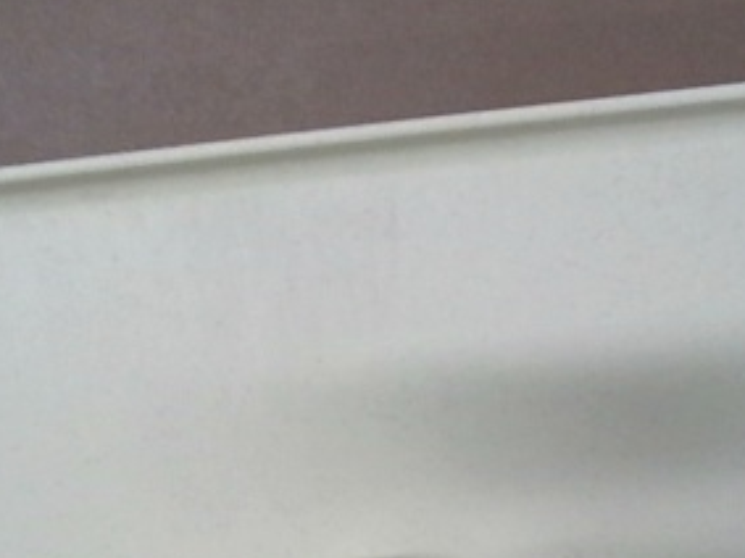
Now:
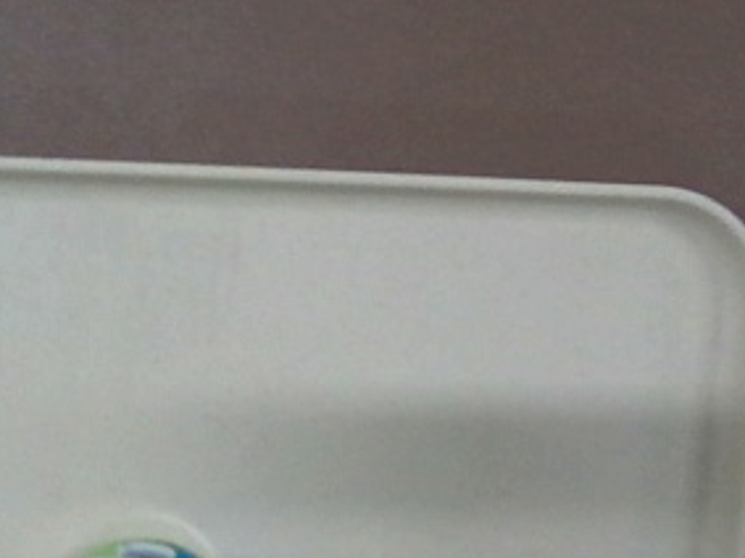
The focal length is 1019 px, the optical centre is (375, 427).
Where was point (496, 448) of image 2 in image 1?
[726, 413]
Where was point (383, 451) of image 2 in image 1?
[590, 432]
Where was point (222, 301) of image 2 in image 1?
[384, 282]
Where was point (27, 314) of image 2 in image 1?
[170, 327]
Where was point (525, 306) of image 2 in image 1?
[742, 239]
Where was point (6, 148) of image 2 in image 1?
[125, 146]
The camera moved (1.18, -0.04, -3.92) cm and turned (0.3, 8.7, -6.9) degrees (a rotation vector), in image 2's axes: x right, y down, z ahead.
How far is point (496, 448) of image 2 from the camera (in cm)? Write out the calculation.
In image 1: (726, 413)
Lens distortion: small
Without the rotation = (726, 413) rotated by (-0.3, -8.7, 6.9) degrees = (560, 450)
Parallax in x = 560 - 496 = 64 px
Pixels from centre = 560 - 375 = 185 px
Depth = (focal length * move right - pixels from centre * move ahead) / parallax = (1019 * 1.18 - 185 * (-3.92)) / 64 = (1202.42 - (-725.2)) / 64 = 1927.62 / 64 = 30.1 cm
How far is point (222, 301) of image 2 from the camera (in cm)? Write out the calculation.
In image 1: (384, 282)
Lens distortion: small
Without the rotation = (384, 282) rotated by (-0.3, -8.7, 6.9) degrees = (246, 279)
Parallax in x = 246 - 222 = 24 px
Pixels from centre = 246 - 375 = -129 px
Depth = (focal length * move right - pixels from centre * move ahead) / parallax = (1019 * 1.18 - (-129) * (-3.92)) / 24 = (1202.42 - 505.68) / 24 = 696.74 / 24 = 29.0 cm
